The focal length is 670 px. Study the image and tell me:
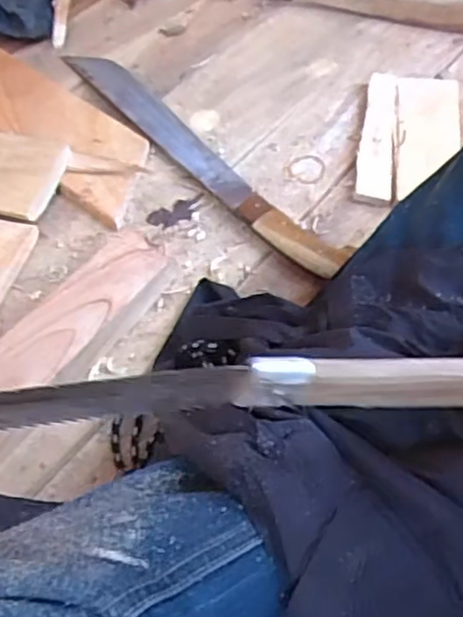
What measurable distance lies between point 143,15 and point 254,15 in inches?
5.35

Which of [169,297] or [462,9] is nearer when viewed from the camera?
[169,297]

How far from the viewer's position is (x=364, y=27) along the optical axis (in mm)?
773

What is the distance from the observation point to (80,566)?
26.6 centimetres

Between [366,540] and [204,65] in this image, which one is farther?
[204,65]

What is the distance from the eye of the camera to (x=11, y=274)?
0.570m

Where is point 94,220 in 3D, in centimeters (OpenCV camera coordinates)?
(-12.6, -8.1, 61.3)

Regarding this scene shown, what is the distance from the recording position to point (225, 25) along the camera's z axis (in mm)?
795

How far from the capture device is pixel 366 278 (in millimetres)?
400

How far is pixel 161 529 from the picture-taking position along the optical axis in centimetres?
28.8

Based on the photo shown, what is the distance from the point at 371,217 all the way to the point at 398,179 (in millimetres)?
50

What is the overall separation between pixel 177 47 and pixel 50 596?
65.4 cm

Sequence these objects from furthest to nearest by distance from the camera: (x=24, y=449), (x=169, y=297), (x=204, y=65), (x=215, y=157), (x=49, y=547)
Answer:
1. (x=204, y=65)
2. (x=215, y=157)
3. (x=169, y=297)
4. (x=24, y=449)
5. (x=49, y=547)

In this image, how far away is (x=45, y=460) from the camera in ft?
1.628

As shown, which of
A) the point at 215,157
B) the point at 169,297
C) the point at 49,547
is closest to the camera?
the point at 49,547

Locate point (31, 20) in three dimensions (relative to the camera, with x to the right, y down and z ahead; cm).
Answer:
(-22.2, -32.1, 72.9)

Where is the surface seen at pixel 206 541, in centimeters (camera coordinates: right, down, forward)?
(-1.0, 9.8, 28.7)

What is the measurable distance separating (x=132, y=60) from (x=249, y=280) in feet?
1.080

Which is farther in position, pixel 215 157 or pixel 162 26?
pixel 162 26

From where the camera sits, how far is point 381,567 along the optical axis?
0.299 meters

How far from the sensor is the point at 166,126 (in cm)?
67.5

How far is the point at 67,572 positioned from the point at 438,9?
72.5 cm

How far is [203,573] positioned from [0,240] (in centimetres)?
39.9
